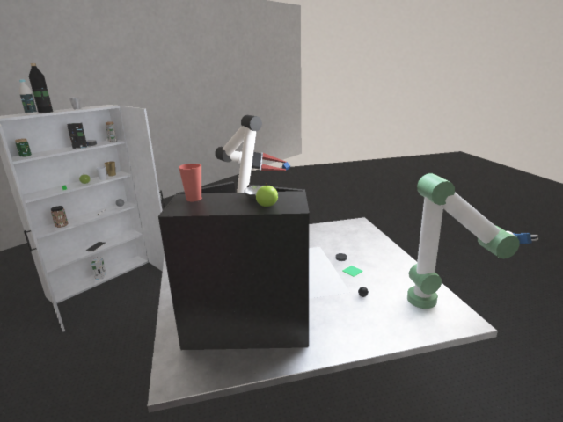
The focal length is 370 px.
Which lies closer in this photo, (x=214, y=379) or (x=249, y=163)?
(x=214, y=379)

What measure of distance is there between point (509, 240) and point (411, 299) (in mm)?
396

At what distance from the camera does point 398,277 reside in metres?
1.558

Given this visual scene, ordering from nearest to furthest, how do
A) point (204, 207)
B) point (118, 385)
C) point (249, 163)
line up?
point (204, 207)
point (249, 163)
point (118, 385)

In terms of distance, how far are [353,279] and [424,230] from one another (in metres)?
0.404

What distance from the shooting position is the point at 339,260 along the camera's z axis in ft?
5.570

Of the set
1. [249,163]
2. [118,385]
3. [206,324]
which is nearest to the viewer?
[206,324]

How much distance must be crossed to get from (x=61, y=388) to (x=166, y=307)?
1171mm

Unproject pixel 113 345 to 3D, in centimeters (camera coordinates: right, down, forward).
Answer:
(-106.9, 85.7, 232.9)

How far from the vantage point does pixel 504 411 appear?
182.9cm

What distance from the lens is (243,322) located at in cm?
115.3

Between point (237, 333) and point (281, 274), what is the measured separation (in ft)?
0.851

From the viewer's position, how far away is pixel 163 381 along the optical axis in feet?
3.544

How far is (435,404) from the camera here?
1.872m

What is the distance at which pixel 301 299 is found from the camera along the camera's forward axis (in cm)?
112.0

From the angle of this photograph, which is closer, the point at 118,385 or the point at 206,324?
the point at 206,324

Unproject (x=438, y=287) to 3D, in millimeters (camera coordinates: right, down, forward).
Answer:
(572, 277, 1337)

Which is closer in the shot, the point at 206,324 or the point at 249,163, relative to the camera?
the point at 206,324

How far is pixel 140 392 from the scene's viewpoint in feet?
6.533

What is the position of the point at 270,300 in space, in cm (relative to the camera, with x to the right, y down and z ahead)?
(-3.4, 27.3, 112.2)

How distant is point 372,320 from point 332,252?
1.672 feet

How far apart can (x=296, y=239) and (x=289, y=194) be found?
17.6 cm

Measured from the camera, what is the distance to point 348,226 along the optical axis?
6.720 ft
